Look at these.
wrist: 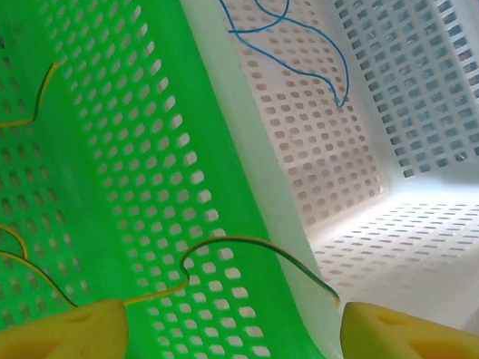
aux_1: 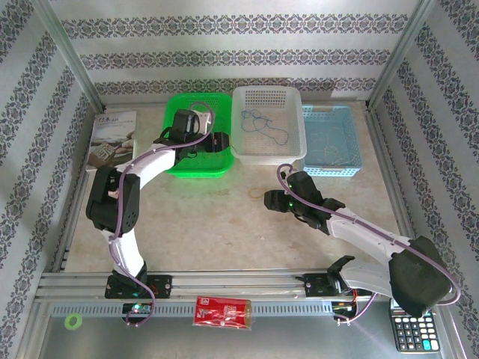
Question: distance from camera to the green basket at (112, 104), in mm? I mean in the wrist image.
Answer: 154 mm.

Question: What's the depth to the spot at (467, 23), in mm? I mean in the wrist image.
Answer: 276 mm.

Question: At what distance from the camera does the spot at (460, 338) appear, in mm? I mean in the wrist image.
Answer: 71 mm.

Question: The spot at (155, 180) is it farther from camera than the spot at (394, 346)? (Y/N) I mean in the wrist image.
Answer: Y.

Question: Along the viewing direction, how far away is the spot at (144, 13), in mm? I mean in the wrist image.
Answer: 126 mm.

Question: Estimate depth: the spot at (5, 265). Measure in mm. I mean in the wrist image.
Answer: 151 mm.

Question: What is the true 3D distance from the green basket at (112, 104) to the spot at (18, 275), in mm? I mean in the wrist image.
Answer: 86 mm.

